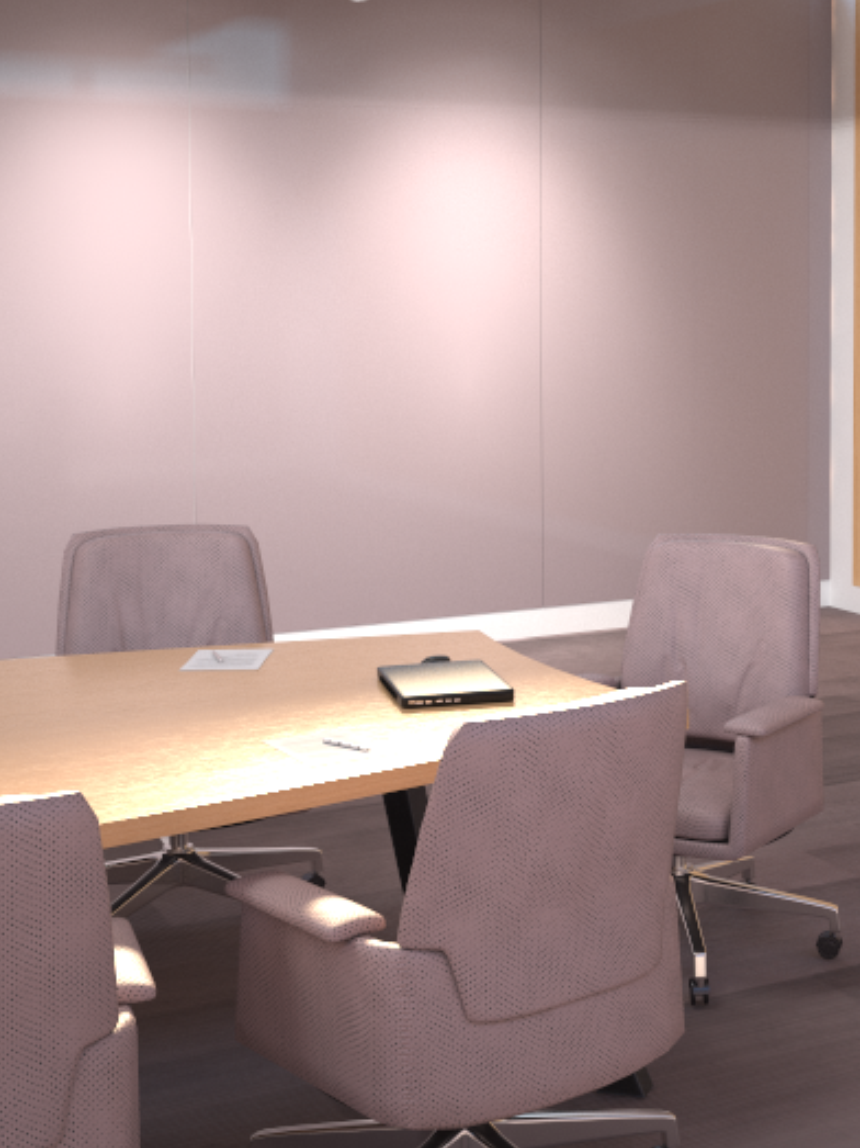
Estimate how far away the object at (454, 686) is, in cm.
401.1
